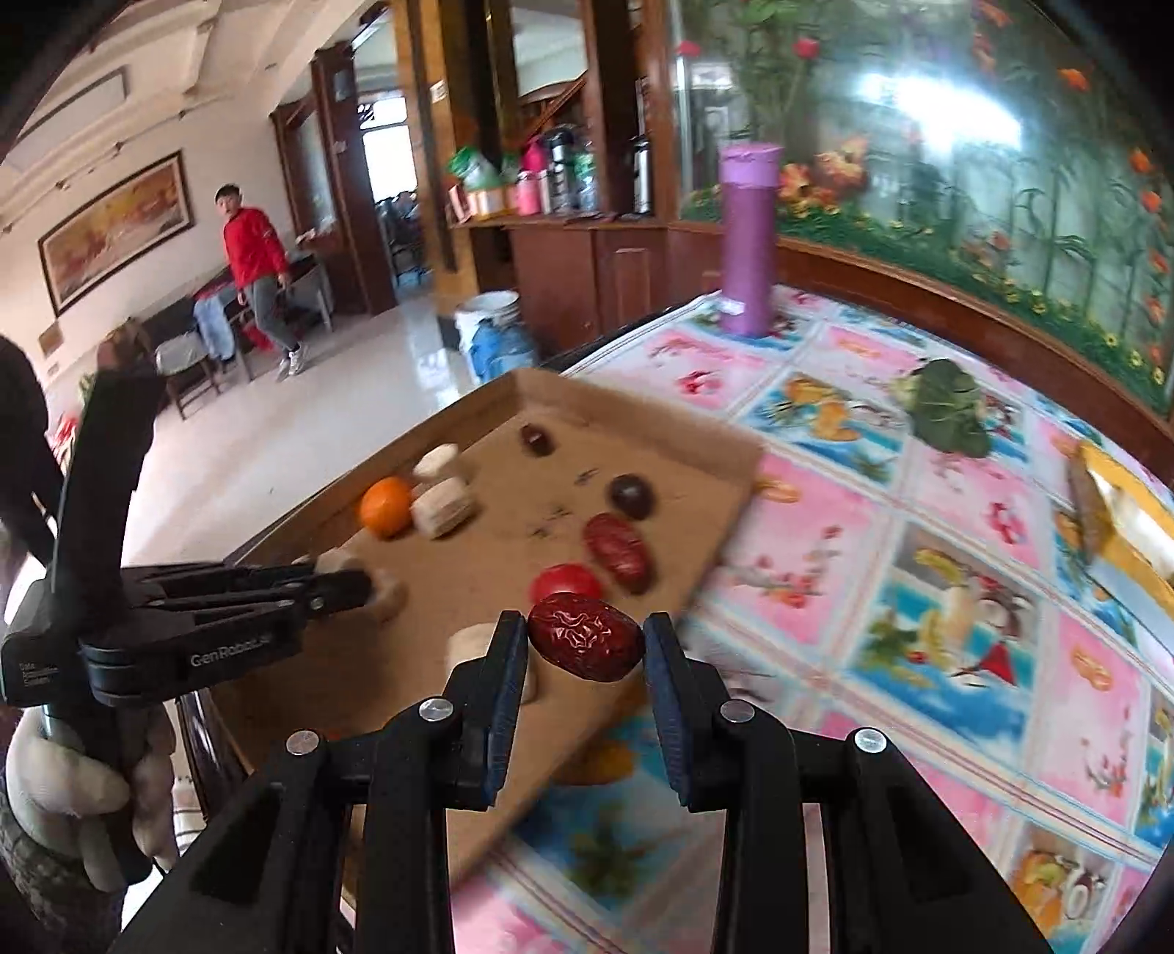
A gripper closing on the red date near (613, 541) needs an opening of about 0.023 m.
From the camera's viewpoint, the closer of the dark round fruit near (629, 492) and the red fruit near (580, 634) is the red fruit.
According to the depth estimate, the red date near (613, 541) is 0.221 m from the camera.
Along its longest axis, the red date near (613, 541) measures 0.045 m.
